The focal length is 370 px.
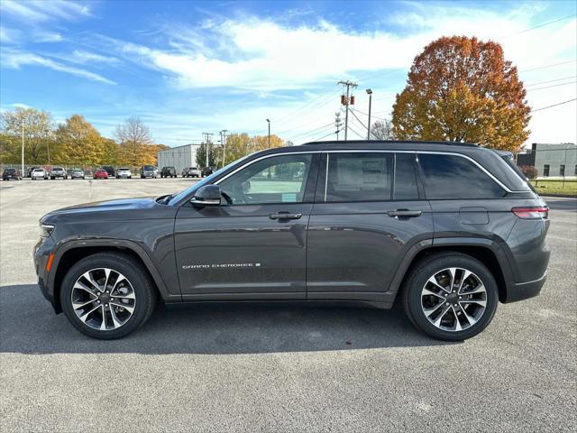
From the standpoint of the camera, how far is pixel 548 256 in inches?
140

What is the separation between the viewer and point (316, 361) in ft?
10.1

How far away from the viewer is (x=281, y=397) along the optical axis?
2605 millimetres

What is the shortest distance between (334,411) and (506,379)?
1.42m

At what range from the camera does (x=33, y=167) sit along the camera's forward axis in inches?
2317

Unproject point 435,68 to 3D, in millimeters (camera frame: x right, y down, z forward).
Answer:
(10435, -10498, 25984)

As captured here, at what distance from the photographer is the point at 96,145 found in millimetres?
74562

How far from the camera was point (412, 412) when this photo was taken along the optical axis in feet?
8.02

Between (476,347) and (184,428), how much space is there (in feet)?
8.42

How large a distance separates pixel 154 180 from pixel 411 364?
45257mm

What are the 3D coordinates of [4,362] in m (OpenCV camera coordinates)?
(-2.36, 1.21, 3.05)

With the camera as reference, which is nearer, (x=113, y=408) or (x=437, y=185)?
(x=113, y=408)

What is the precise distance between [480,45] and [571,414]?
28.7 meters

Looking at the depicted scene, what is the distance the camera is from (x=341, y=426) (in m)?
2.31

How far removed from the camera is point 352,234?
10.9 ft

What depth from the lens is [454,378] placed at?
283 cm

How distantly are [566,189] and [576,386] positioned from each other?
30.0 meters

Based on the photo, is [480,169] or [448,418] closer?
[448,418]

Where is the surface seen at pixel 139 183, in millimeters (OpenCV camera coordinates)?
(-14887, -3283, 36625)

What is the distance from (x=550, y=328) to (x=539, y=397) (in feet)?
4.49

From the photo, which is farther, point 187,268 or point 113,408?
point 187,268
